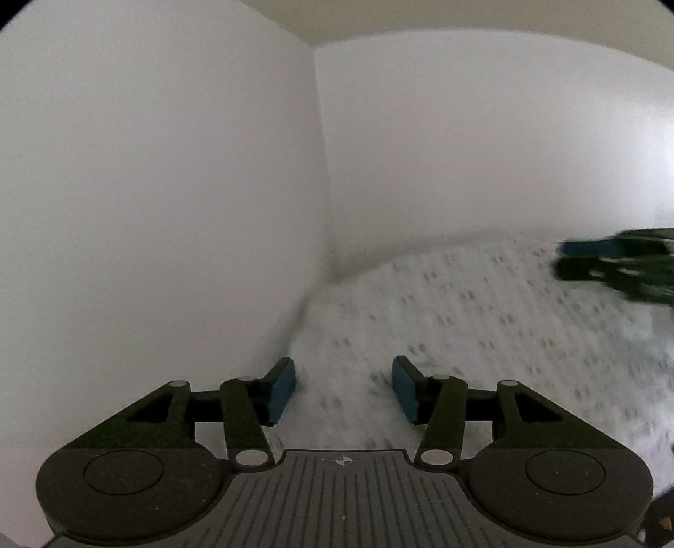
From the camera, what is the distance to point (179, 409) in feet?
0.258

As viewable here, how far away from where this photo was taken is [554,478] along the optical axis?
0.153ft

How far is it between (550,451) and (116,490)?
92 mm

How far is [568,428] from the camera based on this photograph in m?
0.062

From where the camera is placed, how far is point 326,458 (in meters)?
0.062

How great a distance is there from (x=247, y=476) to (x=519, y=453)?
0.190ft

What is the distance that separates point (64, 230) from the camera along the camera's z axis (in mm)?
103

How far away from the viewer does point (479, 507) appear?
45 mm

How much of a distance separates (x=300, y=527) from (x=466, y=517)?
0.028 metres

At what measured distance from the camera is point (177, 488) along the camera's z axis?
1.91 inches

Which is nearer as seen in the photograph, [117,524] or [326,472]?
[117,524]

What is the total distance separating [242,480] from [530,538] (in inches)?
2.13

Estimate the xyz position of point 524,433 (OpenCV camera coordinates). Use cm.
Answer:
(4.5, 3.3, 6.4)

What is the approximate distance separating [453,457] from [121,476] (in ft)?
0.232

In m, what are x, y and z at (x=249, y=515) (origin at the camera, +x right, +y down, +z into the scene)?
(-0.015, 0.037, 0.045)

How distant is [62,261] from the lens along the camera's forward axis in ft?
0.339

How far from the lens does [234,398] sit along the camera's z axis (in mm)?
90

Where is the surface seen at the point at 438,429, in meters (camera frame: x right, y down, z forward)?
(0.025, 0.033, 0.072)

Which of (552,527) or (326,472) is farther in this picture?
(326,472)
